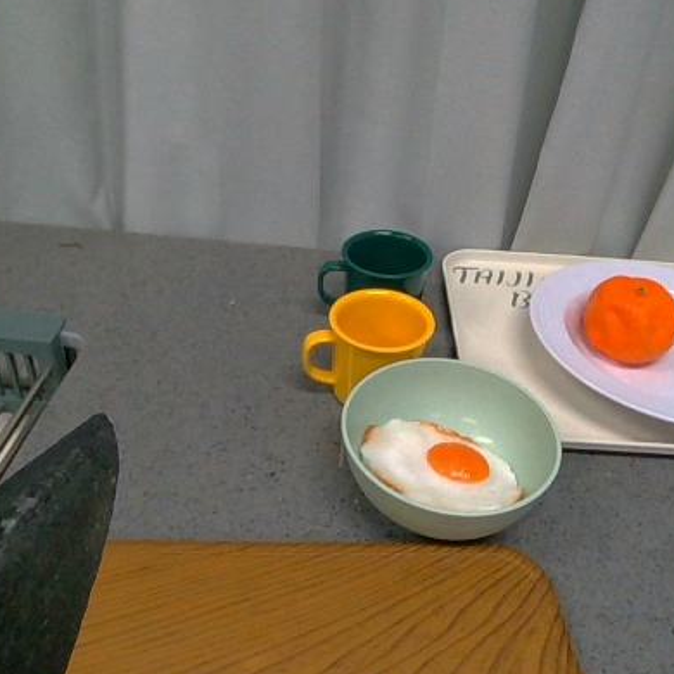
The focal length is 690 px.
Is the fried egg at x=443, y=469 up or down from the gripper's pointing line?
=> In gripper coordinates, pointing straight at the fried egg at x=443, y=469 requires the gripper to move down.
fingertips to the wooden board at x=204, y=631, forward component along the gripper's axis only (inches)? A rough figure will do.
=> It's 6 in.
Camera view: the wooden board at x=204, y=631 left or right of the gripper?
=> My answer: left.
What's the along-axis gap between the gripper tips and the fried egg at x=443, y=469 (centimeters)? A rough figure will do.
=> It's 25 cm.
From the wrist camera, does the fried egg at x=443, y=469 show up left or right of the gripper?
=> Right, that's it.
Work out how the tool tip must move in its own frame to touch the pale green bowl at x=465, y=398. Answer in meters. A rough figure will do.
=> You'd move 0.08 m to the right, 0.22 m down and 0.31 m forward.
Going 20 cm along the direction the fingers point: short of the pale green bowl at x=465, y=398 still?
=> Yes
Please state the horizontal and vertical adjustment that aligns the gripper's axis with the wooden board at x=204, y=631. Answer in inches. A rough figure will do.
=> The alignment correction needed for the wooden board at x=204, y=631 in the end effector's frame is 3 in to the left and 10 in down.
